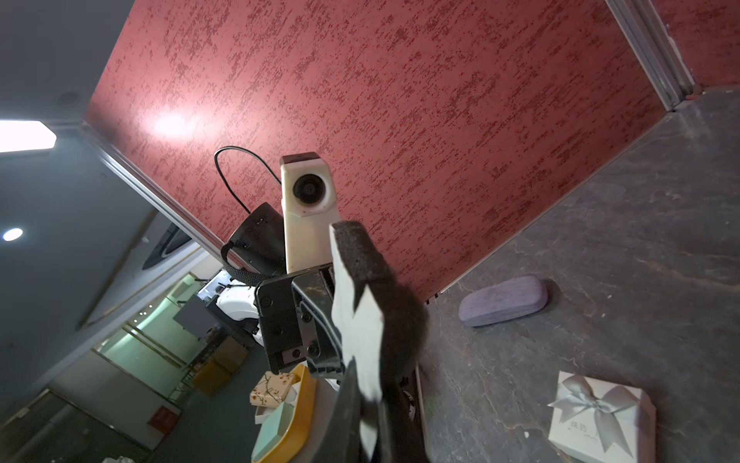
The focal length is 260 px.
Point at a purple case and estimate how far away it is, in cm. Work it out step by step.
Position in the image: (503, 301)
Edge pixels: (459, 313), (546, 289)
Span in the image = √((546 - 459)² + (313 - 289)²) = 90 px
Real span ≈ 15.4 cm
Depth = focal length × real span / span in the image = 260 × 15.4 / 90 = 44.5 cm
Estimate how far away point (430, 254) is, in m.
0.712
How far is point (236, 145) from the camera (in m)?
0.651
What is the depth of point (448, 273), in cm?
72.8
